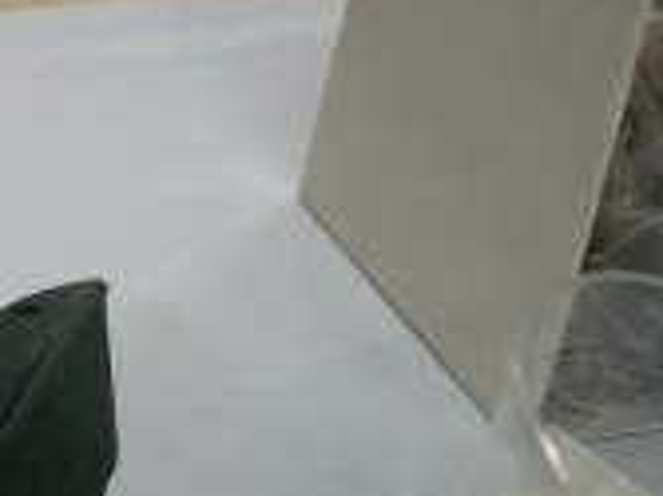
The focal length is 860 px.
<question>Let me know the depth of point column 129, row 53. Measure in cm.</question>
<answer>36.8 centimetres</answer>
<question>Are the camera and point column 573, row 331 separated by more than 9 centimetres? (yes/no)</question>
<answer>yes</answer>
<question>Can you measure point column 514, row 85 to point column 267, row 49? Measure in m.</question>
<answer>0.196 metres</answer>
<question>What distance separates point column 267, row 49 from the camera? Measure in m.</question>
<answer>0.397 metres</answer>
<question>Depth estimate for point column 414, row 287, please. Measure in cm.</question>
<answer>27.7 centimetres</answer>
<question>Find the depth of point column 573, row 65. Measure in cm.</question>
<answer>20.6 centimetres</answer>
